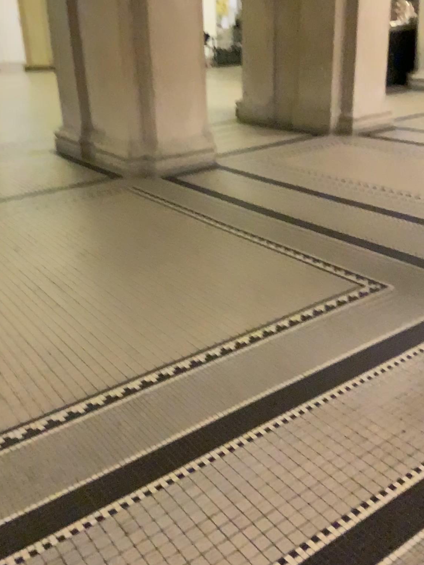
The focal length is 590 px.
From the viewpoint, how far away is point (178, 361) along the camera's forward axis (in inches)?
98.5

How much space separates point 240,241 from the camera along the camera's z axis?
3.74 meters

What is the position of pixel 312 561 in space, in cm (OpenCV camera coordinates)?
(26, 73, 159)

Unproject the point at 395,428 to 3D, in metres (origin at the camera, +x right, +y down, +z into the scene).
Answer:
(0.63, 0.50, 2.06)

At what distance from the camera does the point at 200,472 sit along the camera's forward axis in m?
1.89

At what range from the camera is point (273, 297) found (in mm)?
2999

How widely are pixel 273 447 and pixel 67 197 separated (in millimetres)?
3327

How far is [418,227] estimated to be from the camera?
12.8ft

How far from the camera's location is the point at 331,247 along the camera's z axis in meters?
3.60

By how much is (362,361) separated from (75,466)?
1205 mm

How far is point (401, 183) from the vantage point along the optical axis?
4780 millimetres

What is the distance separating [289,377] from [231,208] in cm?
221

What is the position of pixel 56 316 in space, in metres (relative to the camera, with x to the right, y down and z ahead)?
(-0.77, 0.17, 2.89)

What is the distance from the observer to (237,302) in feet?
9.71

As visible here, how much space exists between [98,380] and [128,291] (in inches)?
32.7

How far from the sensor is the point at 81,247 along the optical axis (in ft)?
12.4

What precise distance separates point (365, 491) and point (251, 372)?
724 millimetres

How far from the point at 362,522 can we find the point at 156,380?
976 mm
